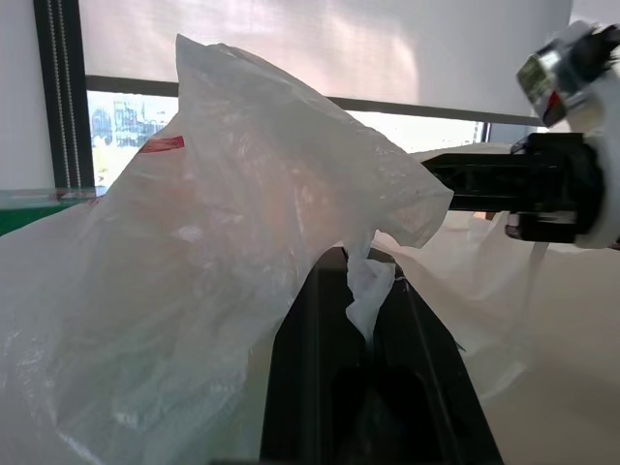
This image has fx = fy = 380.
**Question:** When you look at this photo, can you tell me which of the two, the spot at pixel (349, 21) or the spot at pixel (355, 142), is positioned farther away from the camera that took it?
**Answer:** the spot at pixel (349, 21)

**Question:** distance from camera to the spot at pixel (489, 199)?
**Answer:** about 0.175 m

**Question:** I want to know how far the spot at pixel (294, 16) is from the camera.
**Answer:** about 0.825 m

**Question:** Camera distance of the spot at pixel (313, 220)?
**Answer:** about 0.104 m

